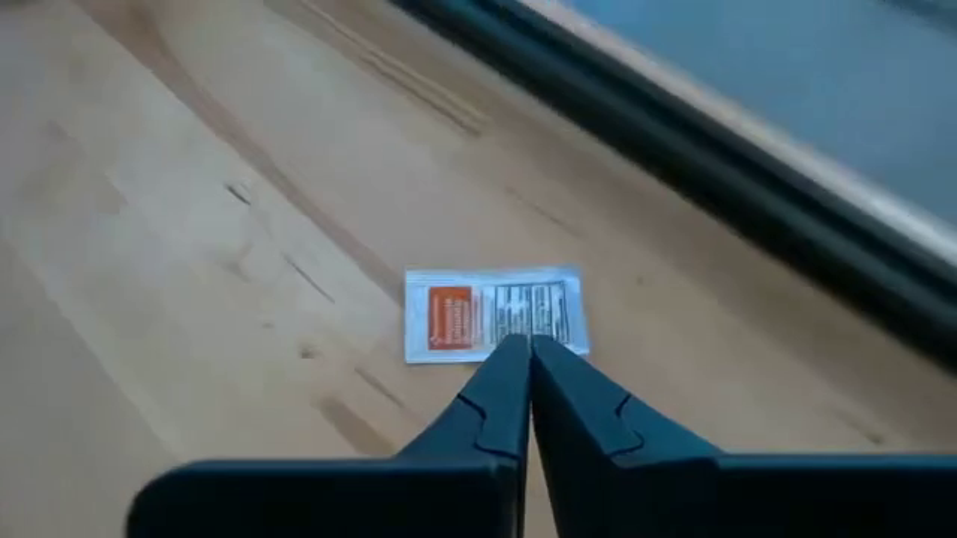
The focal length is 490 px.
**Question:** How much does the wrist need to advance for the fingertips to be even with the single packet at [494, 316] (centimeters)?
**Answer:** 5.4

**Question:** How far do I need to slide sideways to line up with the single packet at [494, 316] (centimeters)? Positive means left.
**Answer:** 0.8

